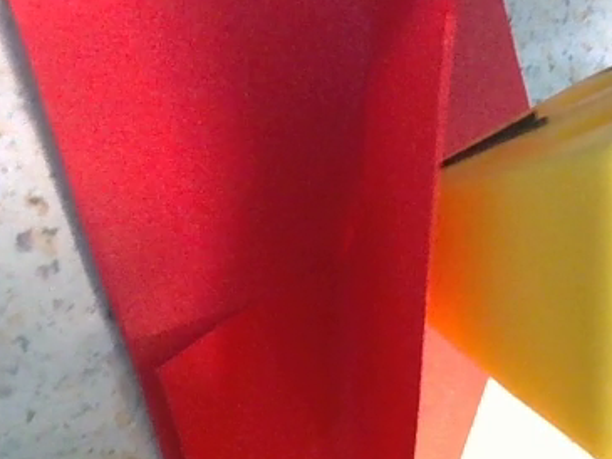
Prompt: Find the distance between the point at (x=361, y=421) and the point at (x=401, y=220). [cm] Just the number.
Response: 3.3

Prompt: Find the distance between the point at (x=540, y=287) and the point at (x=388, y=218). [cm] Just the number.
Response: 3.0

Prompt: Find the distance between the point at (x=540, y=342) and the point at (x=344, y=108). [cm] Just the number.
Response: 5.5

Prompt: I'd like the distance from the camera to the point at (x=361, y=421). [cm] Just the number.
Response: 9.7

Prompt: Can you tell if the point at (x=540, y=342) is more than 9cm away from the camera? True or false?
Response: false

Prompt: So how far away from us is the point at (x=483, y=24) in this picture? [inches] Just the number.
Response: 5.2

